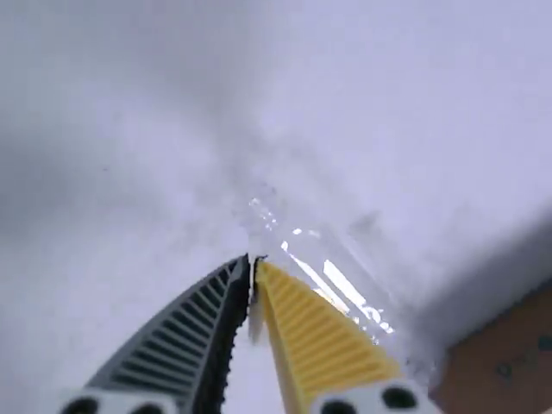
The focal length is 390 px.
### What's the range from the camera to the spot at column 463, row 103?
17.1 centimeters

### From the camera, how far is the spot at column 398, row 321?
20.1 centimeters

### Work out how far the bottle at column 344, row 284 is from the camera's viewpoint.
19.2 centimeters

